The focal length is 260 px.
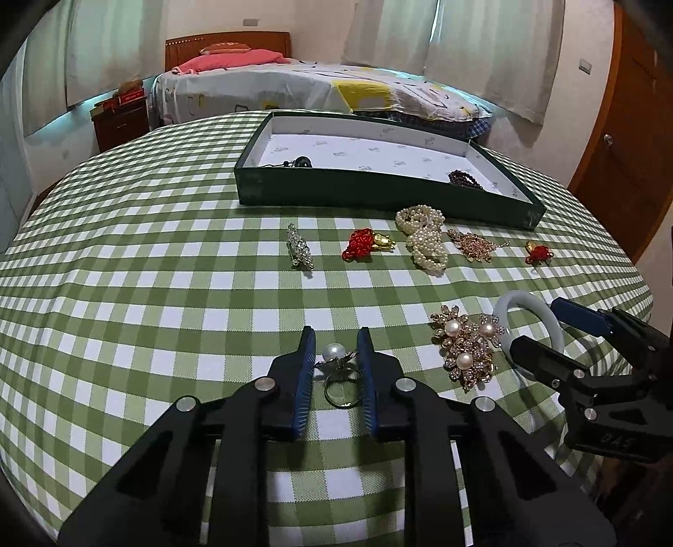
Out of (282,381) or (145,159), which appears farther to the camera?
(145,159)

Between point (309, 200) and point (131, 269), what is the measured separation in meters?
0.151

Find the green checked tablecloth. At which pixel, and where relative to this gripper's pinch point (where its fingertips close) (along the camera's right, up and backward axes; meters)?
(168, 294), offset (-0.105, 0.020, -0.005)

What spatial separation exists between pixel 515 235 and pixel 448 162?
6.74 inches

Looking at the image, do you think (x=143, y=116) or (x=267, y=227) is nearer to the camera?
(x=267, y=227)

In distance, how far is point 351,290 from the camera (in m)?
0.157

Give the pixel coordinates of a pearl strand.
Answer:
[425,240]

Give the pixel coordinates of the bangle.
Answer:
(510, 303)

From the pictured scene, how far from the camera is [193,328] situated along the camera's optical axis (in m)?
0.124

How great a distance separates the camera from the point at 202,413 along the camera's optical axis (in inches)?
2.53

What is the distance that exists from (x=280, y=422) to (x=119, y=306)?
0.455ft

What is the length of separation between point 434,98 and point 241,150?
1.109 meters

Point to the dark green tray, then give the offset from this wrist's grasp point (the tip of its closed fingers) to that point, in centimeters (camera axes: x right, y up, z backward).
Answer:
[378,189], offset (3.4, 10.1, -7.1)

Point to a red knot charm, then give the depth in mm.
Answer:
(366, 244), 174 mm

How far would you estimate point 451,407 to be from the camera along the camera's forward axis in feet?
0.222

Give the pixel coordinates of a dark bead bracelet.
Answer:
(462, 179)

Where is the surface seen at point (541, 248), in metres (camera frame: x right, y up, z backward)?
(0.211, 0.023, -0.206)

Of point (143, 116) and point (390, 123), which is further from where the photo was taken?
point (143, 116)

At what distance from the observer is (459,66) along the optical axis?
1178 millimetres

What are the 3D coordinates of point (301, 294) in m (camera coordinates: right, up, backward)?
(-0.021, -0.013, -0.150)

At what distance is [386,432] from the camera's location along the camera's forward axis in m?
0.063

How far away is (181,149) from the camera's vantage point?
29.4cm

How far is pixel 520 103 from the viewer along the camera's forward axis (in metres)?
1.060
